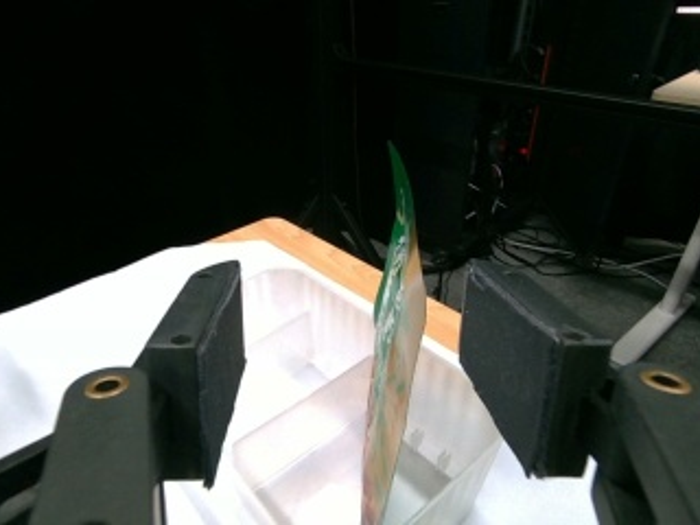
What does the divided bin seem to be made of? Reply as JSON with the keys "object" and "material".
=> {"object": "divided bin", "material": "translucent plastic"}
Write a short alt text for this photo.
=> An open gripper around a thin green and tan item above a clear divided bin.
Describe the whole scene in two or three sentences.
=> Two dark gripper jaws are open on either side of a thin, upright item with green and tan colouring, seen nearly edge-on. Below it is a translucent plastic bin with dividers, resting on a white-covered surface with a wood-coloured edge. The background is dark, with cables on the floor and some equipment behind.
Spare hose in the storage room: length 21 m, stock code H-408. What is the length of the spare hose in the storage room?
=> The spare hose is 21 m long.
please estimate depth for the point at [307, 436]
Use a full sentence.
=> From the lens, the point at [307, 436] is about 35 centimetres away.
